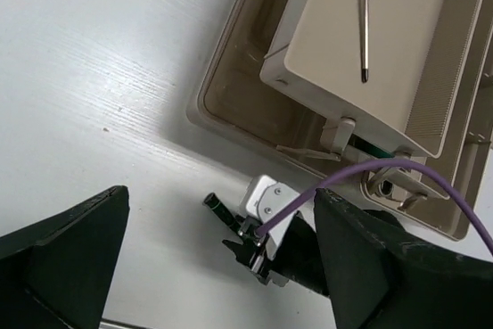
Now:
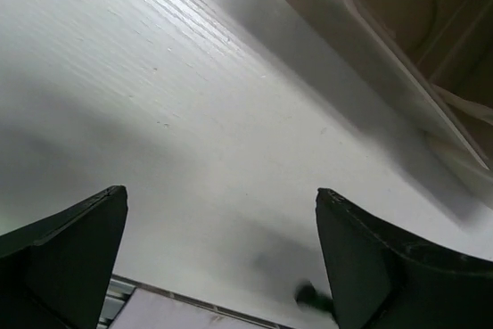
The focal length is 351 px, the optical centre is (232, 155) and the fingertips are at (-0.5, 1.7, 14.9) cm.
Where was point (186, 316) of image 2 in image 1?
out of view
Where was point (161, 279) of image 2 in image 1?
[158, 323]
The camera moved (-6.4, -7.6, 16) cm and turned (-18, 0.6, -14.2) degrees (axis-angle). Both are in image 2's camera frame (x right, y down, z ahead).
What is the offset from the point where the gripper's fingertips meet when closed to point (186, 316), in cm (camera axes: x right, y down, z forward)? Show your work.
In image 1: out of view, so can't triangulate
Estimated depth ≈ 34.0 cm
Right of the camera = (x - centre x) × depth / focal length = (186 - 232) × 34.0 / 351 = -4.5 cm
Down from the camera = (y - centre y) × depth / focal length = (316 - 155) × 34.0 / 351 = 15.6 cm
From the fingertips = (right, down, depth) - fingertips = (-4.5, 15.6, 34.0) - (-0.5, 1.7, 14.9) = (-4.0, 13.9, 19.1) cm
Between the fingers? no
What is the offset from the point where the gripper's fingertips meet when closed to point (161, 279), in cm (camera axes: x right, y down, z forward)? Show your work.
In image 1: (158, 323)
Lens distortion: small
Corrected for the turn = (158, 323) rotated by (18, -0.6, 14.2) degrees = (138, 182)
Disparity in y = 182 - 279 = -97 px
Pixels from centre = 182 - 155 = 27 px
Depth = (focal length × move down - pixels from centre × move ahead) / disparity = (351 × (-7.6) - 27 × 16) / (-97) = (-2667.6 - 432) / (-97) = -3099.6 / (-97) = 32.0 cm
Right of the camera = (x - centre x) × depth / focal length = (161 - 232) × 32.0 / 351 = -6.5 cm
Down from the camera = (y - centre y) × depth / focal length = (279 - 155) × 32.0 / 351 = 11.3 cm
From the fingertips = (right, down, depth) - fingertips = (-6.5, 11.3, 32.0) - (-0.5, 1.7, 14.9) = (-6.0, 9.6, 17.1) cm
Between the fingers? no
